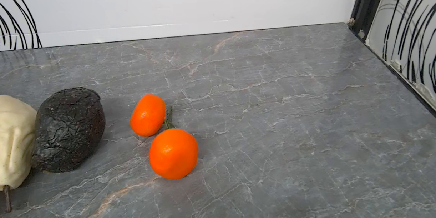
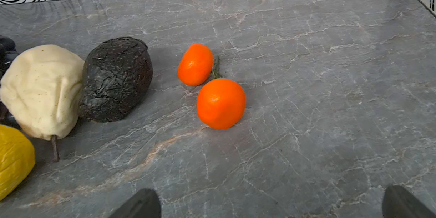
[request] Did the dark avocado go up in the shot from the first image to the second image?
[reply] yes
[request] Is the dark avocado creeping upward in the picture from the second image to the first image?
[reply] no
